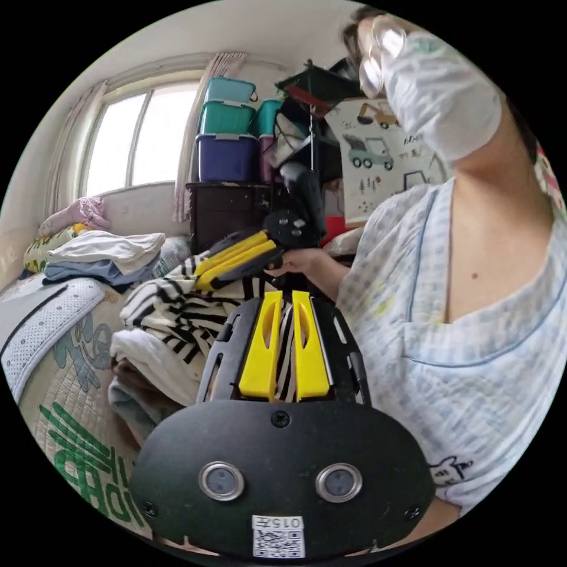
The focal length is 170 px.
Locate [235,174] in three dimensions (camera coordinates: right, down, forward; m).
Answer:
(-0.418, -0.968, 1.169)

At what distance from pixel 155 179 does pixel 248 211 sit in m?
1.596

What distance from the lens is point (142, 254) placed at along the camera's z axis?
1.703ft

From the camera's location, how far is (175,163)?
4.831ft

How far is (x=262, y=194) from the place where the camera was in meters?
1.221

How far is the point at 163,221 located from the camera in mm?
1668

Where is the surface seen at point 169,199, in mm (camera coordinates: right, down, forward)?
(-1438, -1117, 1582)

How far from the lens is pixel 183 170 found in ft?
4.467

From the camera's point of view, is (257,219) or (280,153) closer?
(280,153)

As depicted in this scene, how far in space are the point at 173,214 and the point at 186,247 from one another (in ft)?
1.812

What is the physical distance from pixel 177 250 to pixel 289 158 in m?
1.118

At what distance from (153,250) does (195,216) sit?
73.9 cm

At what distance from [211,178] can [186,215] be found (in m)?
0.679

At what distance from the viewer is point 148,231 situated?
5.321ft

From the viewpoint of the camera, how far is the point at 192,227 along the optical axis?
3.966 ft

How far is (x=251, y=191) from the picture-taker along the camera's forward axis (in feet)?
4.002

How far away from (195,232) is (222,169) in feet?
1.899

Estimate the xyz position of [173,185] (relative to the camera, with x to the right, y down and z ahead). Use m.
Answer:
(-1.371, -1.279, 1.521)

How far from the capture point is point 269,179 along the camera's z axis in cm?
114.9
